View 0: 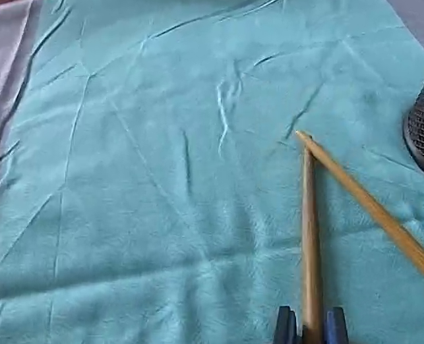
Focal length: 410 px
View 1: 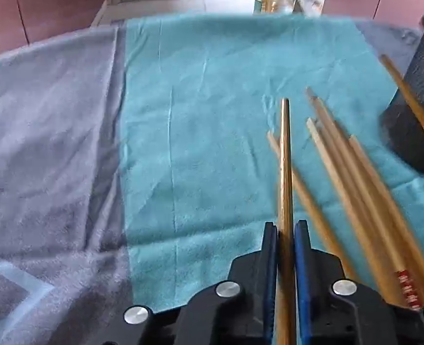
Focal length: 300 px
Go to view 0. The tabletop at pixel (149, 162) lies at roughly 168 mm from the camera.
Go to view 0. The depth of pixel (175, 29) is 242 mm.
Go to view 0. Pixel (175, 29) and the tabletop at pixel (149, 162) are 112 mm apart.
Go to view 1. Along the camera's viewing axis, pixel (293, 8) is 1471 mm out.
